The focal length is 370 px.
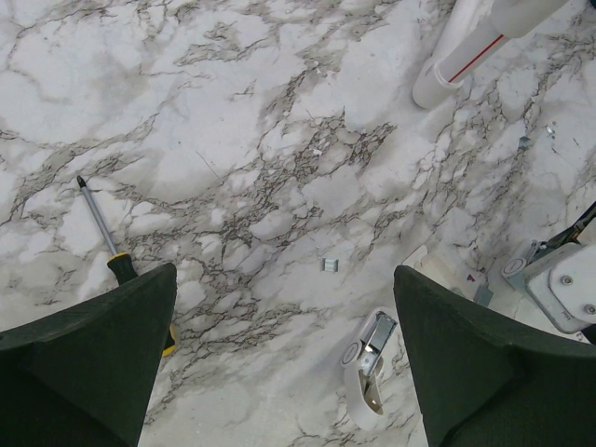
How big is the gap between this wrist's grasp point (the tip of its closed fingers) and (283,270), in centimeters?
17.4

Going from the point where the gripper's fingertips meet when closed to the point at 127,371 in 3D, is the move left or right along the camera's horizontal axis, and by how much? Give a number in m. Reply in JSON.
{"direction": "left", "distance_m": 0.045}

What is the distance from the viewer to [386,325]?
1.043 ft

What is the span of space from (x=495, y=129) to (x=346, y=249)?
228 millimetres

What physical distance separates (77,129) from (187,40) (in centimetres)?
12.9

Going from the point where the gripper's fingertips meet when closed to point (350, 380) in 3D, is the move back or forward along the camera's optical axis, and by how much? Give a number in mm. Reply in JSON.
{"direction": "forward", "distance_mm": 132}

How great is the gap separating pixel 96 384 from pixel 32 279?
0.789 feet

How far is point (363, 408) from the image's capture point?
0.247 meters

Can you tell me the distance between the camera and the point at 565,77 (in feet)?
1.461

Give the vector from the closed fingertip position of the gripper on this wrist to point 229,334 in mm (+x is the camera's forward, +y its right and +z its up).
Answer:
(153, -52, -70)

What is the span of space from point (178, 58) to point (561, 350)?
36.2cm

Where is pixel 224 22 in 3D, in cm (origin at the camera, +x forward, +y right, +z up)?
(35.2, -7.4, 20.0)

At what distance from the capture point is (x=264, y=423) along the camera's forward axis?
0.295 m

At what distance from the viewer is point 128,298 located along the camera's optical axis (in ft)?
0.353

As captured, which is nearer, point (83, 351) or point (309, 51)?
point (83, 351)

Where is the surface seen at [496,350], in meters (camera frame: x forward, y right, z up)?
(0.071, 0.039, -0.024)

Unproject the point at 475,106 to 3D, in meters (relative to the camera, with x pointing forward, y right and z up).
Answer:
(0.404, 0.195, 0.135)

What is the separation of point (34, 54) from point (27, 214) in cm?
13.9

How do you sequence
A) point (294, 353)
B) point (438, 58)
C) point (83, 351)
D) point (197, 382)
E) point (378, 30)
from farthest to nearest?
point (378, 30) > point (438, 58) > point (294, 353) > point (197, 382) > point (83, 351)

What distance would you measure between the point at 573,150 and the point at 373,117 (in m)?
0.254

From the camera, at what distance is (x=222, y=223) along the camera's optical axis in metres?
0.317

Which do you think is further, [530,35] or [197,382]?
[530,35]

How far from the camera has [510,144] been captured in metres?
0.406

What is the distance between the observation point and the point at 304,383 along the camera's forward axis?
1.011ft

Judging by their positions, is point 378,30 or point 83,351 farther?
point 378,30

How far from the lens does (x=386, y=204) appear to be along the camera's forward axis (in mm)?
356

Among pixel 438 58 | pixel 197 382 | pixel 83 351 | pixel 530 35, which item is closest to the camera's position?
pixel 83 351
